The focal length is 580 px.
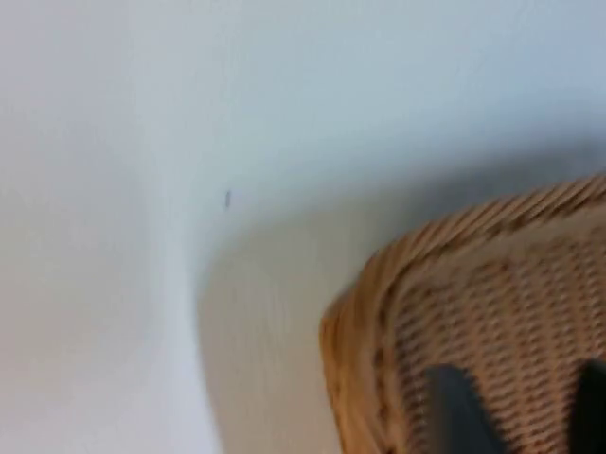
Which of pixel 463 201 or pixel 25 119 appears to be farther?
pixel 463 201

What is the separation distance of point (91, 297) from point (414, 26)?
8.06 inches

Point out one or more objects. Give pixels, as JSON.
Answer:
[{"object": "basket", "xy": [380, 313]}]

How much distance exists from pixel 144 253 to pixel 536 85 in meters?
0.239

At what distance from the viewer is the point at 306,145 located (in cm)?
27.0

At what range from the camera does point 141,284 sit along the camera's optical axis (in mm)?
235

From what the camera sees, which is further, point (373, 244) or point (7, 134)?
point (373, 244)

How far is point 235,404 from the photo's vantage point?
0.816ft

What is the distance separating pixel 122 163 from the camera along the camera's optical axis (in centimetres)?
23.4

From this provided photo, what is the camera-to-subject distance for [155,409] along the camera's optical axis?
0.773 feet

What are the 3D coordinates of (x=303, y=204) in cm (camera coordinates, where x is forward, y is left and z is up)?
(26.7, 0.1, 1.5)

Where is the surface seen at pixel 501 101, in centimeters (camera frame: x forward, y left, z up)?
(32.3, -10.8, 7.5)

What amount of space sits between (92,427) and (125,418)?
0.012m

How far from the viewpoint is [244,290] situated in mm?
253

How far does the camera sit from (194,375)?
0.242m

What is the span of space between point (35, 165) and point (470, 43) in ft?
0.741

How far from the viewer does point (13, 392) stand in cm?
21.6
